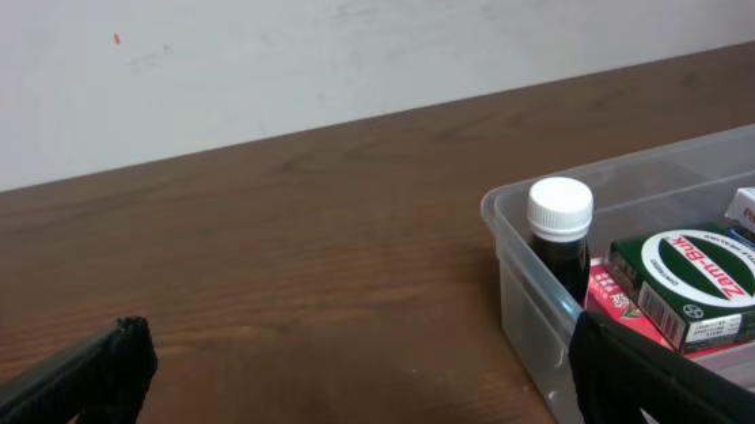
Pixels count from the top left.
**Report fingertip-to-dark green square Zam-Buk box at pixel (698, 281) range. Answer in centimetres. Tell me briefly.**
21.6 centimetres away.

**On which side, left or right, of the fingers is the barcode at pixel (668, 322)? Tell me briefly.**
Right, I think.

**Project the fingertip-to-container at pixel (666, 186) vector onto the approach axis: how long is it (centimetres)? Tell me briefly.**
About 17.5 centimetres.

**How much more forward travel do the fingers need to be level with the barcode at pixel (668, 322) (centimetres)? Tell me briefly.**
9.3 centimetres more.

**I want to know how far the bottle at pixel (560, 195) is from the camera. Answer in centimetres. Tell me briefly.**
Around 21.5 centimetres.

**How far laterally do the gripper fingers have to travel to be aligned with the bottle at pixel (560, 195) (centimetres)? Tell me briefly.**
10.3 centimetres right, roughly.

